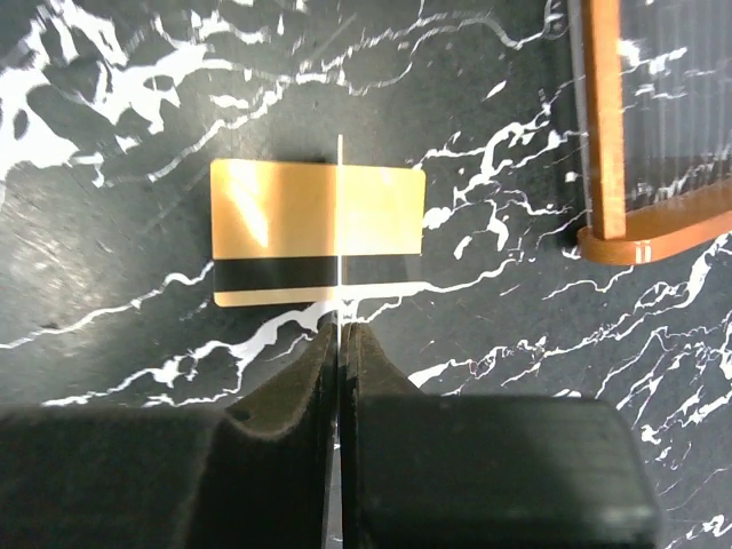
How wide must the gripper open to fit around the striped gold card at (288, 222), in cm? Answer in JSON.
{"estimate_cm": 5.4}
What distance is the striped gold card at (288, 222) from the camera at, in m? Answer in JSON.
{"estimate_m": 0.173}
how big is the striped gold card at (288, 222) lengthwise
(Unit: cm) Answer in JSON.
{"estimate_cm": 8.5}
